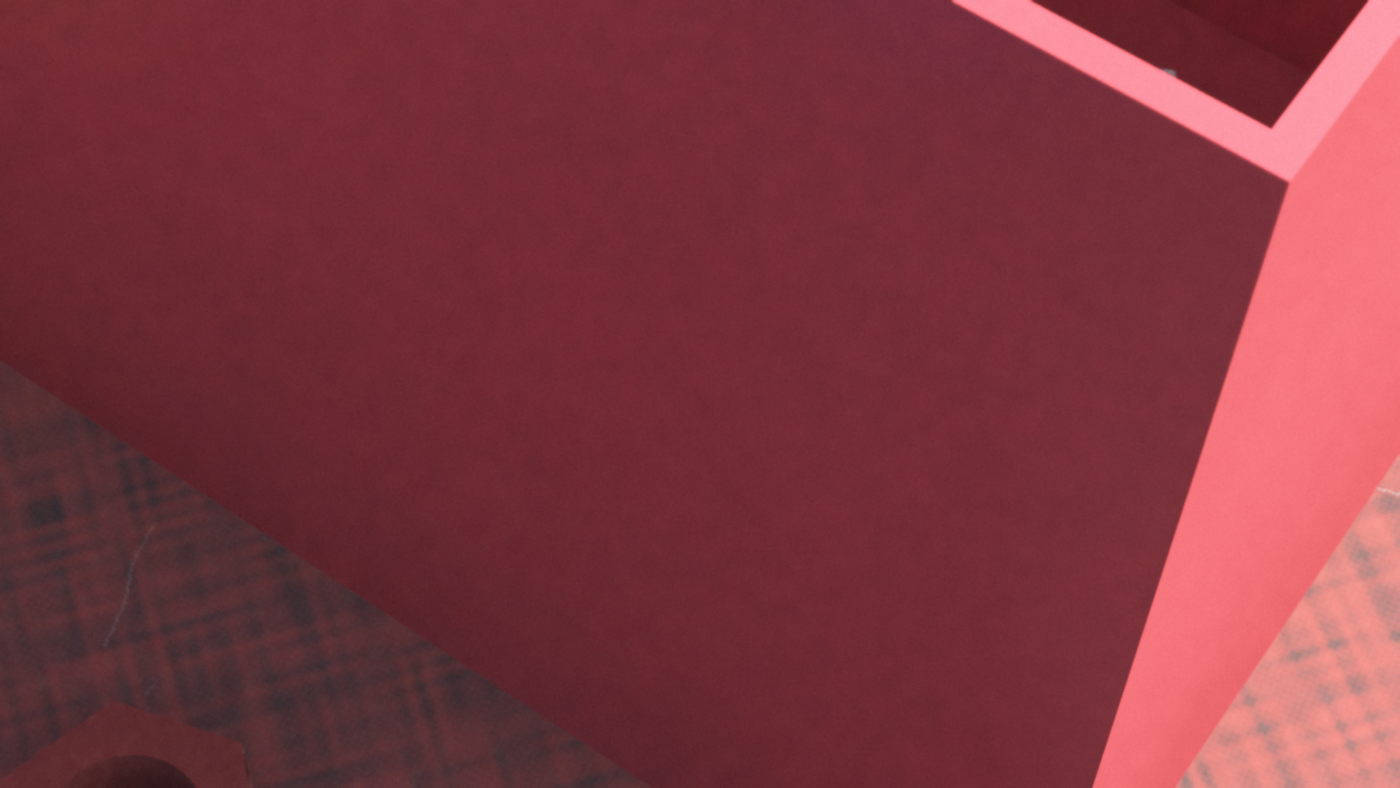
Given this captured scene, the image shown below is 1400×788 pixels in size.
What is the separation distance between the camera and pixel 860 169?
311 millimetres

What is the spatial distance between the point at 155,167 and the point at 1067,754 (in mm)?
156

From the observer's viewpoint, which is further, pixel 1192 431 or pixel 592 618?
pixel 592 618

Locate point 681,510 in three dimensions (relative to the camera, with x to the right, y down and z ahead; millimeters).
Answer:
(-3, 16, 396)

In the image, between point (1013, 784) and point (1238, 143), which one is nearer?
point (1238, 143)

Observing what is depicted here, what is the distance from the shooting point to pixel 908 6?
0.286 metres

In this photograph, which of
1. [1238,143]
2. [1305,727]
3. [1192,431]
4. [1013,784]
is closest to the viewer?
[1238,143]

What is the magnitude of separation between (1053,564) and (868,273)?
0.152ft

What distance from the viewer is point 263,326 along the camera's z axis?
437 millimetres

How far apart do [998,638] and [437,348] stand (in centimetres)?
9.2

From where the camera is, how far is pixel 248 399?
1.512 ft

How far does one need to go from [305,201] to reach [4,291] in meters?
0.114

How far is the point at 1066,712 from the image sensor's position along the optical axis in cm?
37.1

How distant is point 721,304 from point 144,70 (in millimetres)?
99

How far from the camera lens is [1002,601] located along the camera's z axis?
360 mm

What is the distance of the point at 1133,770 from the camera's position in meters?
0.412

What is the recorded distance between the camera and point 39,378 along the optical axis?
51.2 cm

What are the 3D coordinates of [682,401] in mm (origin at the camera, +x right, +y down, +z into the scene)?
(-2, 1, 373)

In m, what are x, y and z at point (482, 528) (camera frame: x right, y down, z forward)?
(-0.033, 0.021, 0.441)

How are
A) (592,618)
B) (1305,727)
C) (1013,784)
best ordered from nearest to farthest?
1. (1013,784)
2. (592,618)
3. (1305,727)

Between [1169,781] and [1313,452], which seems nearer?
[1313,452]

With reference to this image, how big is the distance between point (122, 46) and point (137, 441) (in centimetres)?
12.3

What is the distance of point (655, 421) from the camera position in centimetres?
38.2
